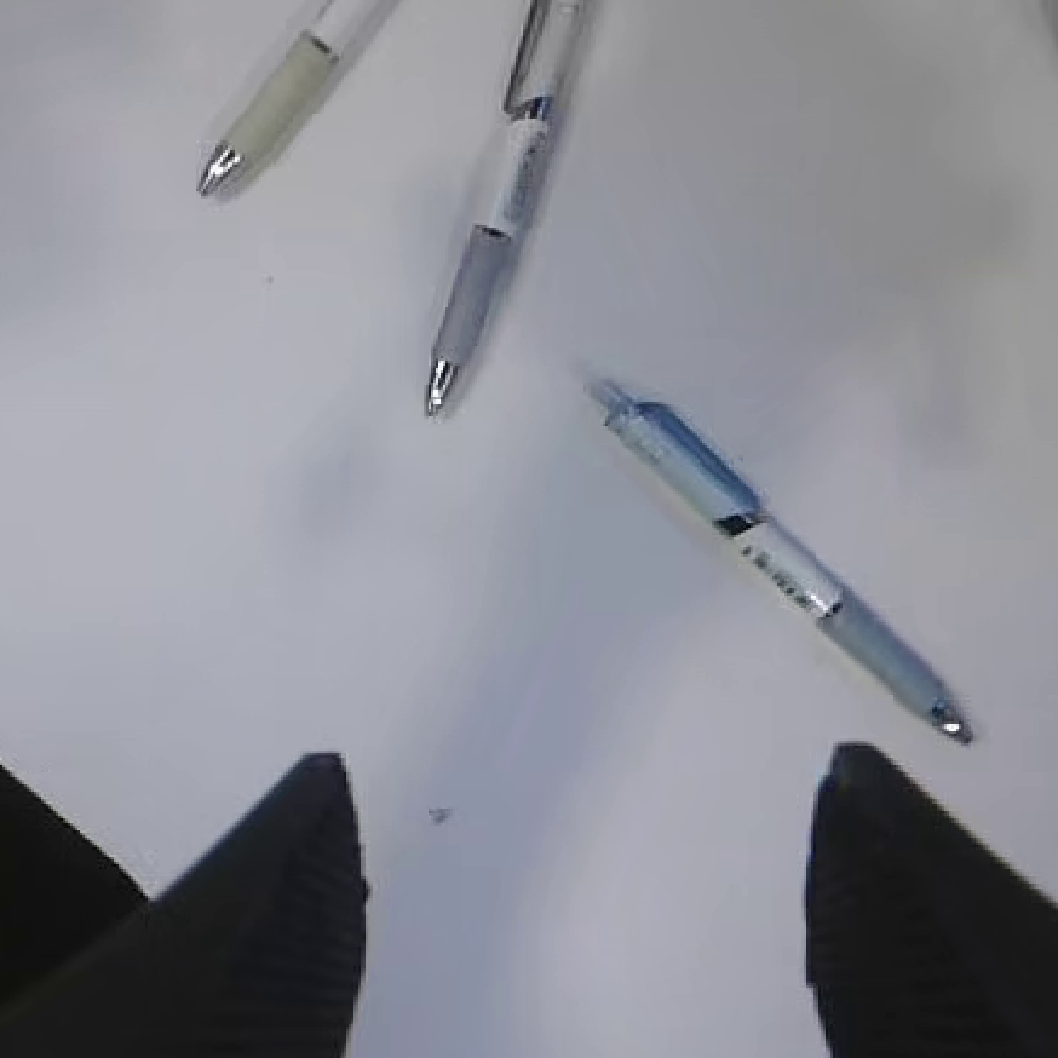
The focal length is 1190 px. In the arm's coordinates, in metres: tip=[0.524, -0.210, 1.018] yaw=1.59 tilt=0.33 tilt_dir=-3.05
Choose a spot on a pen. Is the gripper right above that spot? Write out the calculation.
Pen: pixel (650, 427)
Spot straight below the gripper: (580, 543)
Offset right in the image ≈ 0.020 m
Offset up in the image ≈ 0.034 m
Image right, in the arm's axes = (cos(yaw), sin(yaw)) = (cos(1.59), sin(1.59)) = (-0.019, 1.000)
Image up, in the arm's axes = (-sin(yaw), cos(yaw)) = (-1.000, -0.019)
Move = offset right × image right + offset up × image up = 0.020 × (-0.019, 1.000) + 0.034 × (-1.000, -0.019) = (-0.034, 0.019) m
Goal = tip + move = (0.524, -0.210) + (-0.034, 0.019) = (0.490, -0.191) m
Length of the move = √((-0.034)² + 0.019²) = 0.039 m
Lined up (within 0.02 m)? 0.039 ≥ 0.02, so no
